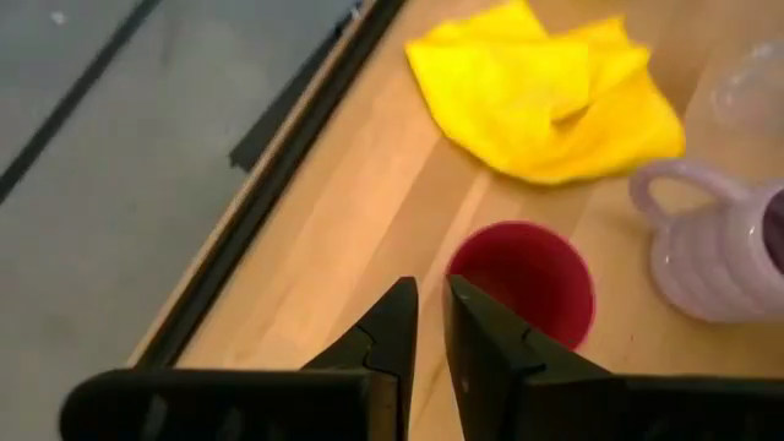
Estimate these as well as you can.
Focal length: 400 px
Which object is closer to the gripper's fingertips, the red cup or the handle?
the red cup
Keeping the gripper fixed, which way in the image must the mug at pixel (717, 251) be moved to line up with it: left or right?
left
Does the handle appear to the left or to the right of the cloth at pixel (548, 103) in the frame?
right
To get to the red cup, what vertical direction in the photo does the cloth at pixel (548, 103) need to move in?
down
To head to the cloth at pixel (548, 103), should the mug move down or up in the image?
up
